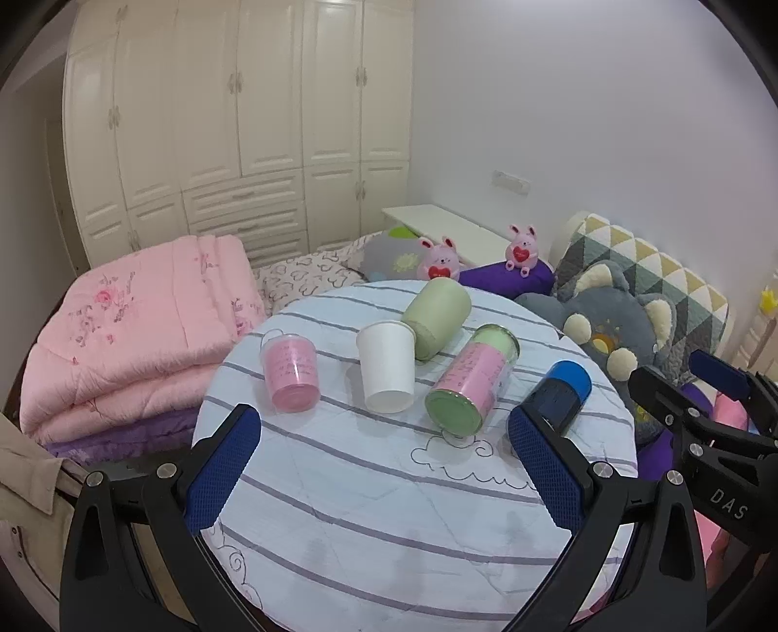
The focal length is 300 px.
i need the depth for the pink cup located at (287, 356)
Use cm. The pink cup located at (287, 356) sits about 31.5 centimetres away.
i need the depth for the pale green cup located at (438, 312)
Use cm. The pale green cup located at (438, 312) sits about 38.3 centimetres away.
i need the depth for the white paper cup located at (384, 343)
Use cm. The white paper cup located at (384, 343) sits about 33.1 centimetres away.
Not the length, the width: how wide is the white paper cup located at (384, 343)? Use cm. I'd estimate 5.9 centimetres.
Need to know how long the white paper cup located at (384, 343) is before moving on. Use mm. That's around 105 millimetres.
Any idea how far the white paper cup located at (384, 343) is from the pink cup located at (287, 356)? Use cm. My estimate is 10.8 centimetres.
